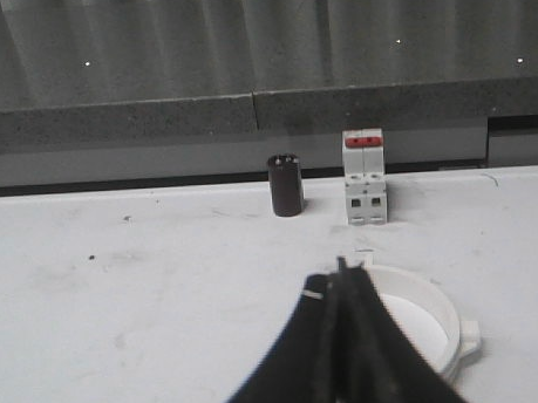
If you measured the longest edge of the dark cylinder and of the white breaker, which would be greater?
The white breaker
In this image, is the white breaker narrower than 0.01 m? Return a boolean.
False
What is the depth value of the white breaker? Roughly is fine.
Roughly 0.49 m
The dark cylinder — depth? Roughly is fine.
Roughly 0.51 m
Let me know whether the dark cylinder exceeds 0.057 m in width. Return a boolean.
False
